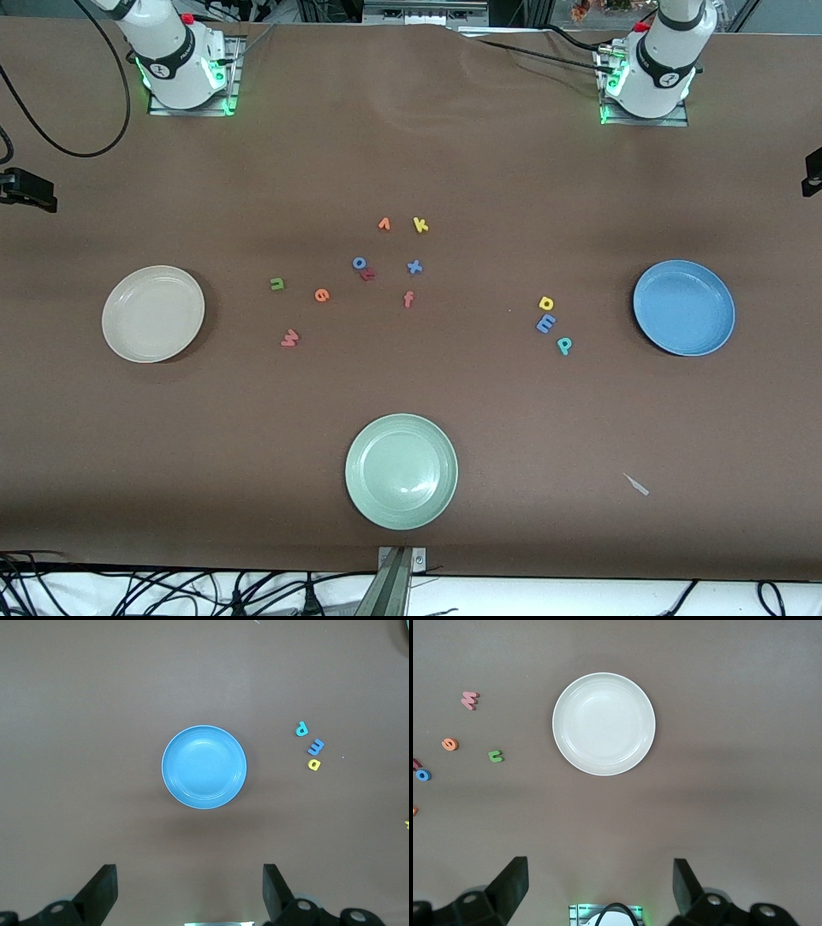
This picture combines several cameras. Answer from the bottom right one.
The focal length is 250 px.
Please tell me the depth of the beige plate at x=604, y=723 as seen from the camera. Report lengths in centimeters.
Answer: 49.5
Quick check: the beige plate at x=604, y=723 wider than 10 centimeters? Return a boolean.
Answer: True
